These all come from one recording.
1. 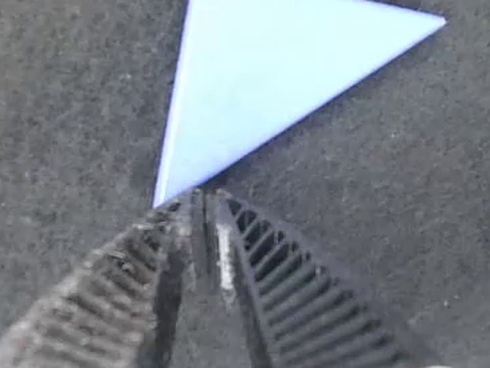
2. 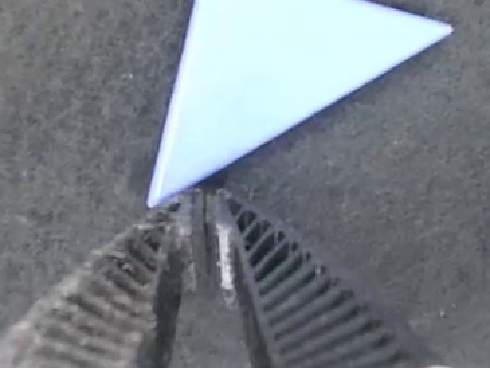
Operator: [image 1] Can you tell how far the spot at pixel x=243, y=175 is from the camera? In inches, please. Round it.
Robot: 5 inches.
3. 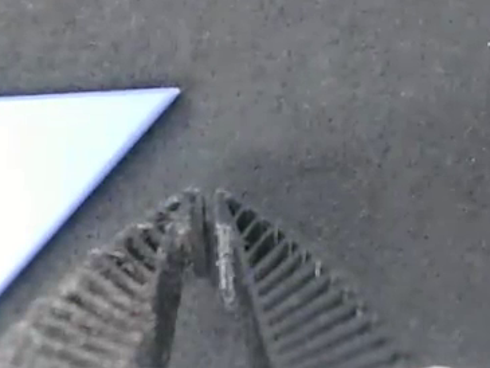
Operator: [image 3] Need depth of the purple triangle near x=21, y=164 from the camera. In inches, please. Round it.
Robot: 5 inches.
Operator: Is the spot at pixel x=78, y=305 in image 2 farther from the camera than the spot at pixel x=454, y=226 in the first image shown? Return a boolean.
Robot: False
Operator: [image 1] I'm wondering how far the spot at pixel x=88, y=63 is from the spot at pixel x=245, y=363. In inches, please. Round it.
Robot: 3 inches.
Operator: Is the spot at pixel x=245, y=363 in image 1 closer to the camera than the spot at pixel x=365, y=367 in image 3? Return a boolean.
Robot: False
